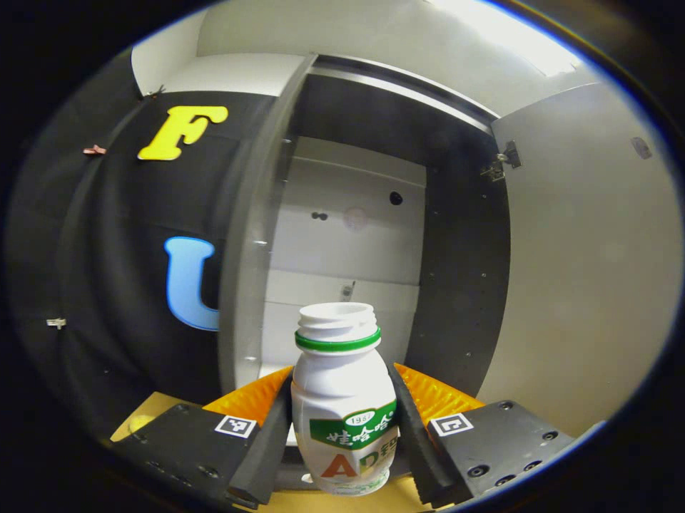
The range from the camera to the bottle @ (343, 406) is 7.9 centimetres.
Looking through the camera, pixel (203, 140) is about 60.7 centimetres away.
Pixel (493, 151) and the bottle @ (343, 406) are 48.2 centimetres apart.
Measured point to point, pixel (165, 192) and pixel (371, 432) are 82.7 centimetres apart.
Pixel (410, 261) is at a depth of 55.9 centimetres.
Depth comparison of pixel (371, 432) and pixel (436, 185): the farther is pixel (436, 185).
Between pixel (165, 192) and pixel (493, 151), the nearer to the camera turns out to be pixel (493, 151).
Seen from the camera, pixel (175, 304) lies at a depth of 53.9 centimetres.
